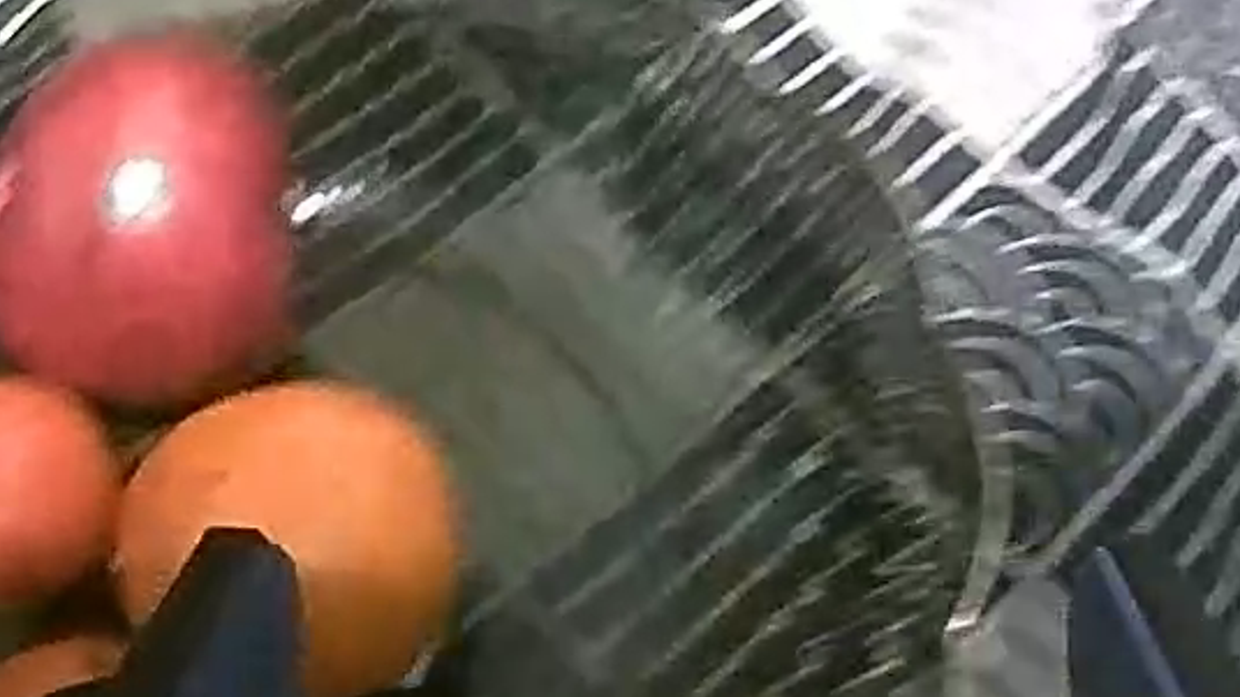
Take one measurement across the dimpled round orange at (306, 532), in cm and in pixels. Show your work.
Actual size ≈ 5.7 cm
Edge pixels: (143, 457), (452, 600)
Size in pixels = sqrt((452 - 143)^2 + (600 - 457)^2) = 340 px
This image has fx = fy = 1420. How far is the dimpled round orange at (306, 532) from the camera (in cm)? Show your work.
Depth = focal length * actual size / size in pixels = 1420 * 5.7 / 340 = 23.8 cm
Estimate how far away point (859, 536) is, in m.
0.28
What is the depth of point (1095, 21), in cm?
34.4
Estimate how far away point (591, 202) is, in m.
0.33
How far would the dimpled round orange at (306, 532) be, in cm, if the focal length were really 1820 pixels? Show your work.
Depth = focal length * actual size / size in pixels = 1820 * 5.7 / 340 = 30.5 cm
